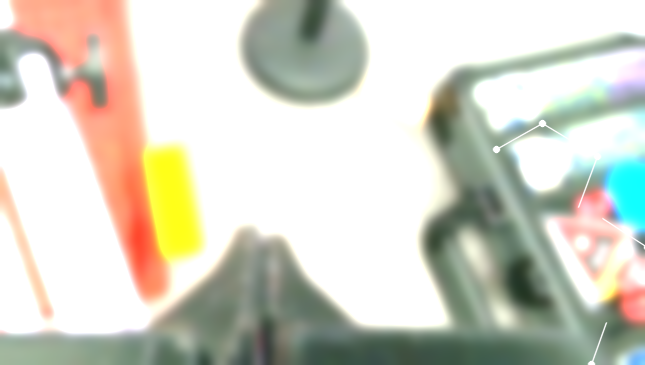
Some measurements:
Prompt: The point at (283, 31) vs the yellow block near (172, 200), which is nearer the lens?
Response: The yellow block near (172, 200)

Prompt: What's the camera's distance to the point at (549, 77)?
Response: Roughly 41.6 cm

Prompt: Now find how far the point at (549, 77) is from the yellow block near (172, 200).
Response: Roughly 29.3 cm

